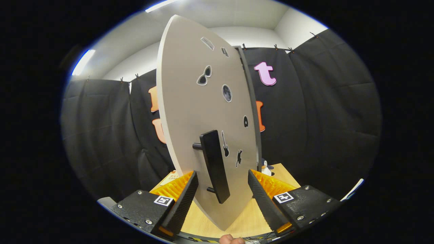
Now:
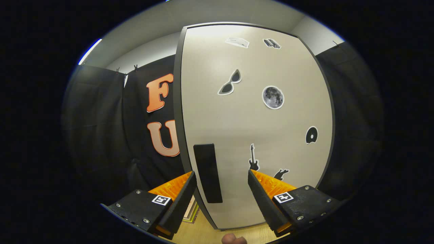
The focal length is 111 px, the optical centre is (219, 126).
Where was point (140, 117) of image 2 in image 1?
[146, 116]
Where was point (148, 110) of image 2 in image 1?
[151, 110]
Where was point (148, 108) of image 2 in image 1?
[151, 108]
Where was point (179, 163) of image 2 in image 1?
hidden
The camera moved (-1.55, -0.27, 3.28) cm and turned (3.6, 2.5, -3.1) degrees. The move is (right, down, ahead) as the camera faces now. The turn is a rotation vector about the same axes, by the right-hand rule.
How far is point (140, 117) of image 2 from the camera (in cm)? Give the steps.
Same point in image 1: (146, 116)
Lens distortion: too large to triangulate
Estimated depth ≈ 37.5 cm
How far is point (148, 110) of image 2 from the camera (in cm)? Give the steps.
Same point in image 1: (151, 110)
Lens distortion: too large to triangulate
Estimated depth ≈ 37.1 cm
